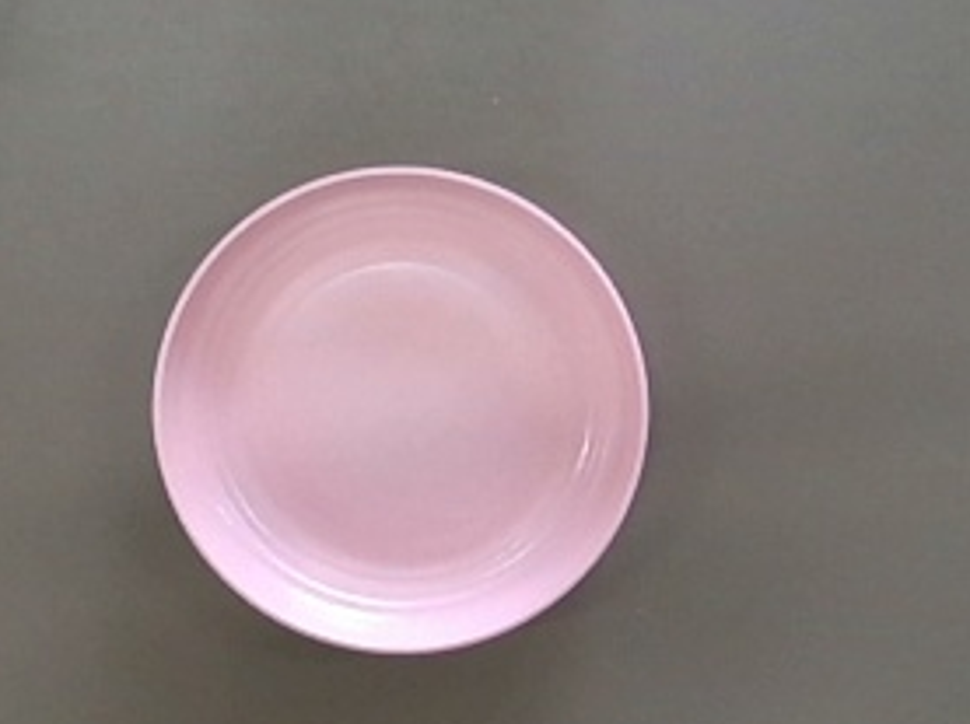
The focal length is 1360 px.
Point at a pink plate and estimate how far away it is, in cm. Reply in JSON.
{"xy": [400, 375], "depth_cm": 56.6}
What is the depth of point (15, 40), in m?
0.558
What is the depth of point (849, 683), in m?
0.574
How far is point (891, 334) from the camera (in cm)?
56.0
